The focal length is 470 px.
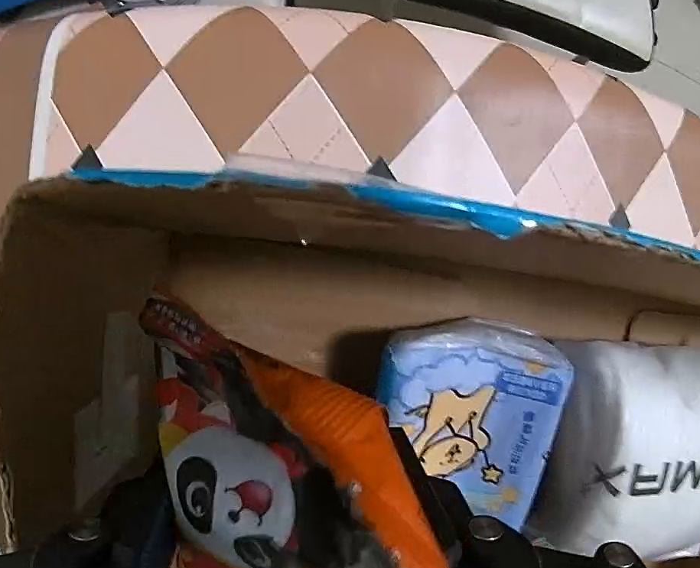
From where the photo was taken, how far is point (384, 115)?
180 millimetres

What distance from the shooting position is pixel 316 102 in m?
0.176

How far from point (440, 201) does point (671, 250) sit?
0.160 ft

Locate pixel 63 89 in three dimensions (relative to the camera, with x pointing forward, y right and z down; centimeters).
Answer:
(16.2, -11.9, -8.7)

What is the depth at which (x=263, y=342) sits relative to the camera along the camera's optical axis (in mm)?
173

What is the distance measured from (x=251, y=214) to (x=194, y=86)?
113 millimetres

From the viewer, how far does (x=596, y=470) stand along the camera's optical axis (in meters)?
0.147

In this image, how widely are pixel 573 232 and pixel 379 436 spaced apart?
0.052 meters

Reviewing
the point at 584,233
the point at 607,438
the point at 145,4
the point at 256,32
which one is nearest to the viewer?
the point at 584,233

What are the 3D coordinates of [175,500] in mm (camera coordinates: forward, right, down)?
(86, -36, 46)

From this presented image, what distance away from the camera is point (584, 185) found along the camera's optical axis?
19.3 centimetres

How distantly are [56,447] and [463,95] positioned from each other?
0.622 ft

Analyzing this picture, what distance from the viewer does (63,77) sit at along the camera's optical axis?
0.161 meters

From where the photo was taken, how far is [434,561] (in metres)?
0.070

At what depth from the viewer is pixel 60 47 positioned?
0.523 feet

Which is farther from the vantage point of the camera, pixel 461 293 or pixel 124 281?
pixel 461 293

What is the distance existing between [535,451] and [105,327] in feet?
0.486

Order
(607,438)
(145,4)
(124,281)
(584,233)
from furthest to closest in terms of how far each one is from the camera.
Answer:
(145,4) > (607,438) > (124,281) > (584,233)

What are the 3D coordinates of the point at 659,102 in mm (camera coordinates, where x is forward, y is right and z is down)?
(193, 165, -95)

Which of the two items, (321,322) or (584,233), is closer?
(584,233)

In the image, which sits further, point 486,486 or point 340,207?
point 486,486

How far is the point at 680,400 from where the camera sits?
142 millimetres

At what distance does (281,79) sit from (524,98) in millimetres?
105
